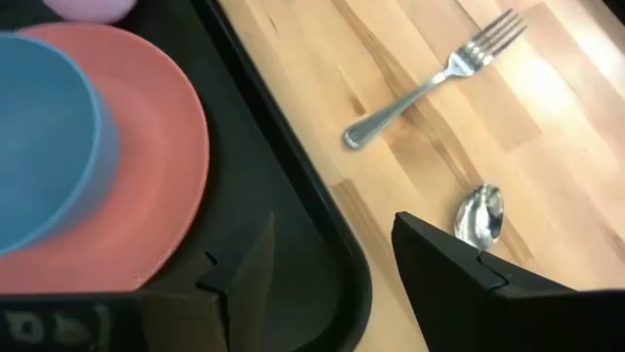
Query: Which of the fork at (476, 54) or the spoon at (480, 211) survives longer if the picture is cropped downward from its top?
[A] the spoon
[B] the fork
Result: A
Query: Suppose the spoon at (480, 211) was the goal and the gripper had been traveling to the right as the camera sees it. Has it stopped short or overshot?
[A] overshot
[B] stopped short
Result: B
Query: Were the spoon at (480, 211) dragged directly toward the gripper, would it drift right or left in this view?
[A] left
[B] right
Result: A
